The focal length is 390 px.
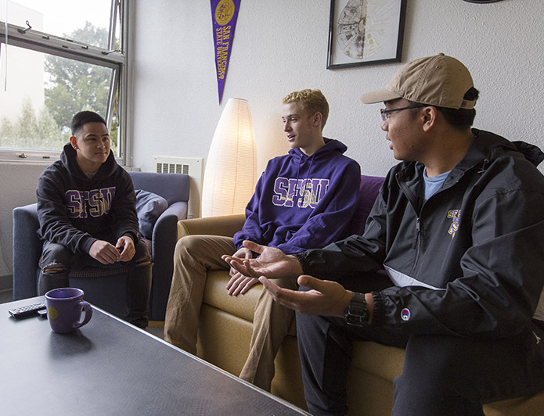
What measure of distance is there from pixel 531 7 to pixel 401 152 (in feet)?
3.35

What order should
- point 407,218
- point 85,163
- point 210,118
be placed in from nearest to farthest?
point 407,218
point 85,163
point 210,118

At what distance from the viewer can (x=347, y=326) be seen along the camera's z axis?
1196mm

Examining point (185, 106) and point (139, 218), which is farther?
point (185, 106)

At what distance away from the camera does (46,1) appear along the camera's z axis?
10.0ft

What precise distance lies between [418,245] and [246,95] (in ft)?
6.32

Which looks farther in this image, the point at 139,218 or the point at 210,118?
the point at 210,118

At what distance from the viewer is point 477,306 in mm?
904

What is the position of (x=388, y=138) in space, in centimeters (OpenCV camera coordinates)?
(39, -23, 130)

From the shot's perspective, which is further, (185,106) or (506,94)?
(185,106)

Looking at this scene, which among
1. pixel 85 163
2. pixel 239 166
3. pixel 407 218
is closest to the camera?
pixel 407 218

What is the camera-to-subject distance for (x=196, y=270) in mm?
1704

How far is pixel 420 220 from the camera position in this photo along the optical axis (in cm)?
120

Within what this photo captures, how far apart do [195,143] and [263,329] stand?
2107 millimetres

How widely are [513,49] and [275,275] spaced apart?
143 centimetres

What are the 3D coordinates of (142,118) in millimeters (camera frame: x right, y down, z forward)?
(-1175, -816, 3568)

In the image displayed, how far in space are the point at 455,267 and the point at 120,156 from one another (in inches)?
129

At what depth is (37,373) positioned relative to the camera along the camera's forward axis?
2.80ft

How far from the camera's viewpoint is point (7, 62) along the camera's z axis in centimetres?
287

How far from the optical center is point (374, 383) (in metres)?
1.22

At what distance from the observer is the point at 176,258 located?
1.77 m

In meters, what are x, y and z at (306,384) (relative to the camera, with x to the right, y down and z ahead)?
(0.11, 0.56, 1.24)

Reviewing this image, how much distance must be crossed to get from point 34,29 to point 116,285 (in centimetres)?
223
